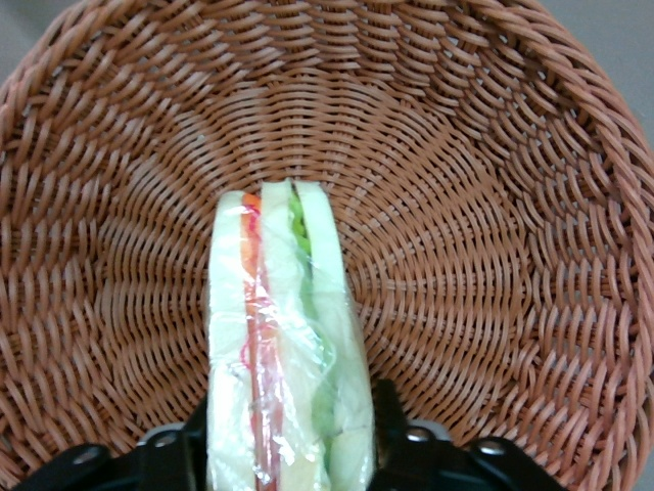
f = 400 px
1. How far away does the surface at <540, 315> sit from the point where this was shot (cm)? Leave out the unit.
18.9
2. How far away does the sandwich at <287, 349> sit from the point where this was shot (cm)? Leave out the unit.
11.5
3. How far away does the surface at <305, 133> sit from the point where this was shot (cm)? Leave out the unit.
19.5
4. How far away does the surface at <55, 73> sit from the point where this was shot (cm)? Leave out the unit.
16.3
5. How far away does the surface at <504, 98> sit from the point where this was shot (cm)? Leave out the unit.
17.1
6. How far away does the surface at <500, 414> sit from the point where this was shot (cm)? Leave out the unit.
19.1
